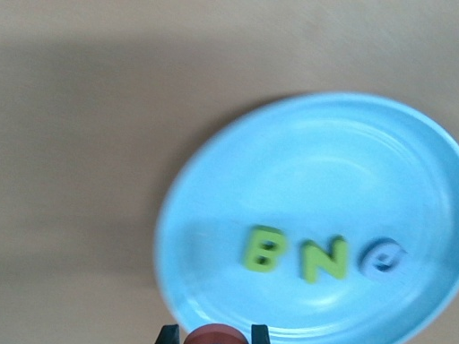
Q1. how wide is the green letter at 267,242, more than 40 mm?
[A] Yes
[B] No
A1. [B]

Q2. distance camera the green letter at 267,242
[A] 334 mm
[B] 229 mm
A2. [B]

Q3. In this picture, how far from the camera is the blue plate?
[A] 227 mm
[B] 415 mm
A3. [A]

